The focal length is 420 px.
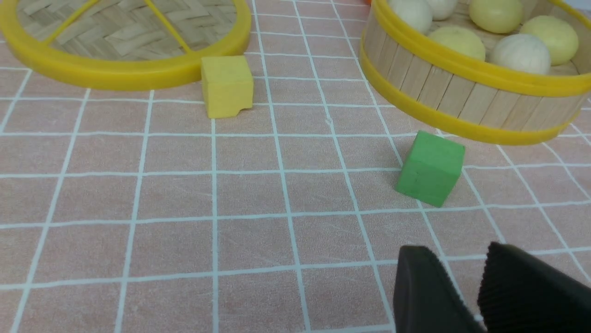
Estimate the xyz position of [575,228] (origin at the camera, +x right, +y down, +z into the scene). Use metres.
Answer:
(0.221, 0.045, 0.334)

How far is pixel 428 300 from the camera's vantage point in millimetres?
89

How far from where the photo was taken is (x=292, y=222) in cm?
29.1

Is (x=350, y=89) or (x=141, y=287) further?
(x=350, y=89)

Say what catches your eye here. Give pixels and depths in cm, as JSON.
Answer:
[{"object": "green cube", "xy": [432, 169], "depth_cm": 29.9}]

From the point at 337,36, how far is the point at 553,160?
0.260 m

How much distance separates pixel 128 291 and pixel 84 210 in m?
0.067

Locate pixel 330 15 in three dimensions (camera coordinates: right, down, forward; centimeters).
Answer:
(4.1, -19.7, 52.5)

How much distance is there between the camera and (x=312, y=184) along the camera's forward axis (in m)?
0.321

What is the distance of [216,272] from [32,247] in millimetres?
105

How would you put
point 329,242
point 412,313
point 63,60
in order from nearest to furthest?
point 412,313 → point 329,242 → point 63,60

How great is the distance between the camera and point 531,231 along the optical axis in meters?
0.324

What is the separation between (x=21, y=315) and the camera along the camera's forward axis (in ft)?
0.697

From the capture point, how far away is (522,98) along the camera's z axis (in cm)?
34.8

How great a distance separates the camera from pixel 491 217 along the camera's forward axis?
32.9 cm

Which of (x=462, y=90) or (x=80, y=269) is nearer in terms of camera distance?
(x=80, y=269)

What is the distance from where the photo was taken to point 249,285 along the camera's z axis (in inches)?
9.88

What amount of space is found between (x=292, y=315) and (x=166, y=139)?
169 mm
